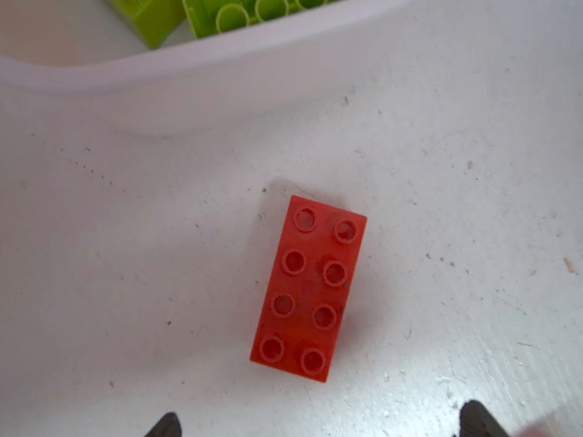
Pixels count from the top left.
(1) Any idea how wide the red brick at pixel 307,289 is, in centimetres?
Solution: 3.2 centimetres
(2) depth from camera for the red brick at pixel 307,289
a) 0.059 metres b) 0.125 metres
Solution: b
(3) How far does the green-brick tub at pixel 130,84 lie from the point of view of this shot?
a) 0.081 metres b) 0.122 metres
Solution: a
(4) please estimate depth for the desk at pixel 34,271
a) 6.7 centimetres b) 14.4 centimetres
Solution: b
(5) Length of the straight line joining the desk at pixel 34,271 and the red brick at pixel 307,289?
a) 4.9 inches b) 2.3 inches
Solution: a
